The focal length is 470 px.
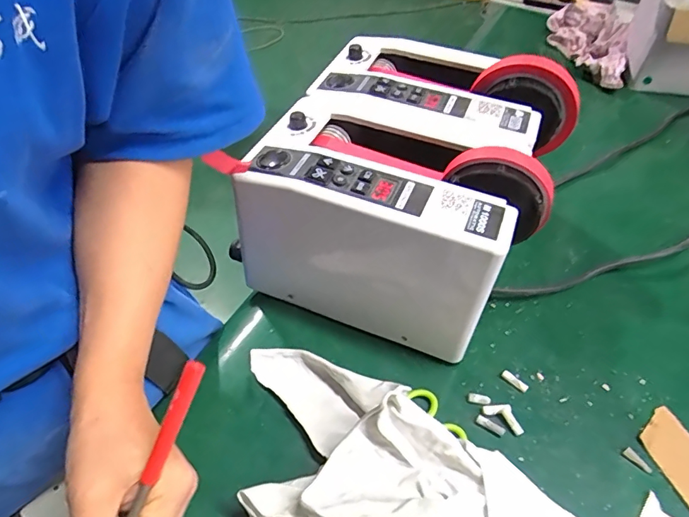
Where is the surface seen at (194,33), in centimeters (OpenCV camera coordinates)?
(-8.0, -12.0, 25.2)

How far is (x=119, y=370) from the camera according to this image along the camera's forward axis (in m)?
0.26

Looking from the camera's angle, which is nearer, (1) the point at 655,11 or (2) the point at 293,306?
(2) the point at 293,306

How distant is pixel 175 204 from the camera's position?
307 mm

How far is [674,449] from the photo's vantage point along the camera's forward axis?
362mm

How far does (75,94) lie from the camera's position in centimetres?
21.6

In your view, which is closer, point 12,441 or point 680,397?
point 12,441

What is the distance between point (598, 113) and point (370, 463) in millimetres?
691

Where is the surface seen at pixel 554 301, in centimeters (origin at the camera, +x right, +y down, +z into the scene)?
(20.3, 4.1, 45.6)

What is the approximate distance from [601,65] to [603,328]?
478 mm

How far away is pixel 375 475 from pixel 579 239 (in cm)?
33.4

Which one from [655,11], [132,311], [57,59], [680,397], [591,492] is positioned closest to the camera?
[57,59]

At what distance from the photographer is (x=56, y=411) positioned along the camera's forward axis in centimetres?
29.0

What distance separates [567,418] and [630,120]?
1.601 ft

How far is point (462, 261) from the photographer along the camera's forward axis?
411 mm

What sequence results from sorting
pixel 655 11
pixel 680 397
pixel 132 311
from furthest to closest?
pixel 655 11 → pixel 680 397 → pixel 132 311

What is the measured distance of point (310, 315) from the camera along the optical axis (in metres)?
0.43

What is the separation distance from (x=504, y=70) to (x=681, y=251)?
0.27m

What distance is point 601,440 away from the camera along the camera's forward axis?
0.37 metres

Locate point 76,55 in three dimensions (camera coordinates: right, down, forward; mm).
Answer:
(-117, -89, 207)

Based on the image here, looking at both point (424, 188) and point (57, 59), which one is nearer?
point (57, 59)

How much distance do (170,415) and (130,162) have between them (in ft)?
0.50

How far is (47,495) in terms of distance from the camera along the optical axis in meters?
0.33
